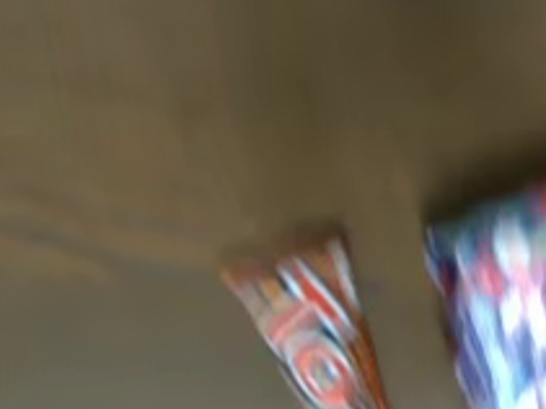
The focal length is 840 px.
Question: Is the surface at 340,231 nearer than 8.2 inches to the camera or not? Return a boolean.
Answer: False

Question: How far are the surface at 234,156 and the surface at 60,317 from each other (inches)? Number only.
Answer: 3.7

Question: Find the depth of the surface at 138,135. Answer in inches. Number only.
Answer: 14.0

